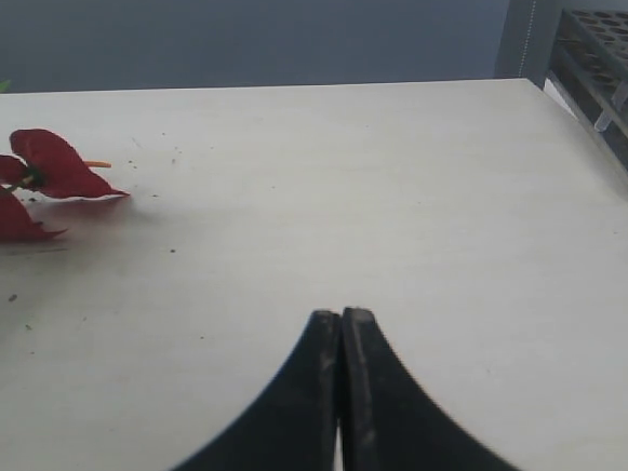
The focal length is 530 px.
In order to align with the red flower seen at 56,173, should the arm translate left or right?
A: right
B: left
B
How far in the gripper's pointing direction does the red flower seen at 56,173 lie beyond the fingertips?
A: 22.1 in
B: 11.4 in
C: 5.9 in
B
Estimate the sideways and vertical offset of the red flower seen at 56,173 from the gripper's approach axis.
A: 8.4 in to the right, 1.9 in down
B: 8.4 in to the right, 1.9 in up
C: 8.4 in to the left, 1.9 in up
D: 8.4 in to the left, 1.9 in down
D
